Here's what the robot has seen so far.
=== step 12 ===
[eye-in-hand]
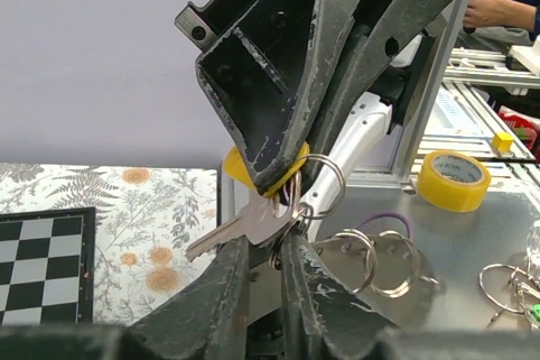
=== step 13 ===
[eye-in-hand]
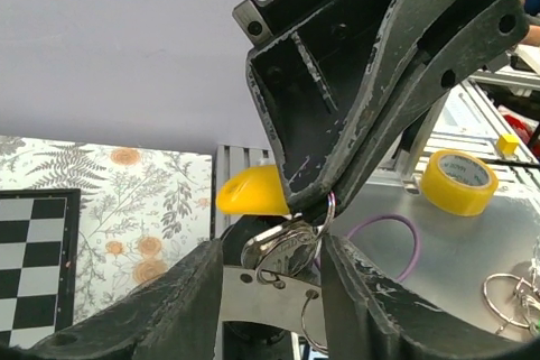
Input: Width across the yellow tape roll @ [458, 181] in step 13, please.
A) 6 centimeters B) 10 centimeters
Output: B
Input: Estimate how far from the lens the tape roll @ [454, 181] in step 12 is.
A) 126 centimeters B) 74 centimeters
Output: B
